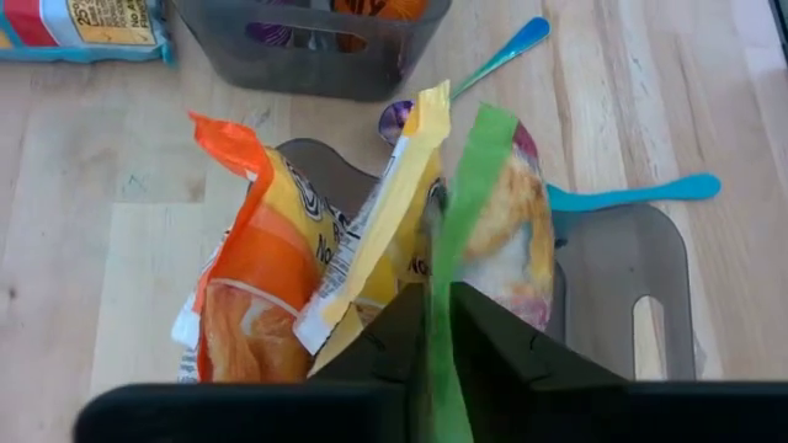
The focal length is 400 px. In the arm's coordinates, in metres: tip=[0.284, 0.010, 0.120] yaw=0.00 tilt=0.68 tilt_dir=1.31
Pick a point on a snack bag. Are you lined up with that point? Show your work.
Snack bag: pixel (494, 234)
Going straight down, the gripper lands at: (372, 322)
Offset right in the image ≈ 0.018 m
Offset up in the image ≈ 0.017 m
Image right, in the arm's axes = (cos(yaw), sin(yaw)) = (cos(0.00), sin(0.00)) = (1.000, 0.000)
Image up, in the arm's axes = (-sin(yaw), cos(yaw)) = (0.000, 1.000)
Move = offset right · image right + offset up · image up = 0.018 · (1.000, 0.000) + 0.017 · (0.000, 1.000) = (0.018, 0.017) m
Goal = tip + move = (0.284, 0.010) + (0.018, 0.017) = (0.302, 0.027) m
Length of the move = √(0.018² + 0.017²) = 0.025 m
Lined up (within 0.02 m)? 0.025 ≥ 0.02, so no
